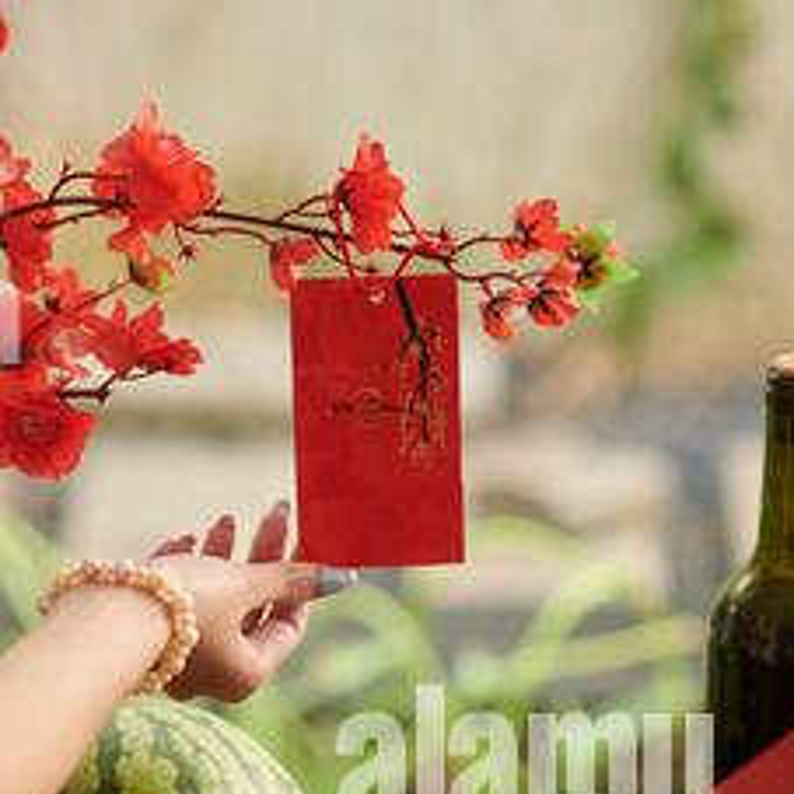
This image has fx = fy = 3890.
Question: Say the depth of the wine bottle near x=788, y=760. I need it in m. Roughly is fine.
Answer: 1.7

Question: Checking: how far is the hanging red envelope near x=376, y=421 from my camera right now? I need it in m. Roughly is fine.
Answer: 1.6

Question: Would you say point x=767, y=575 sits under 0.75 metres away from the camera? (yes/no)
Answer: no

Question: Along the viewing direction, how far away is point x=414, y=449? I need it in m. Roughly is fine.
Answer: 1.6

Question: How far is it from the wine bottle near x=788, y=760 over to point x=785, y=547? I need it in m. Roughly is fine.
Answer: 0.1

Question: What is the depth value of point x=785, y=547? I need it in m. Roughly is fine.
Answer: 1.7

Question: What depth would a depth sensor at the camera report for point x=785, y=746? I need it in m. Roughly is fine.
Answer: 1.7

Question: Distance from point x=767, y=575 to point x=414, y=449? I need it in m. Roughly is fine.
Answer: 0.2

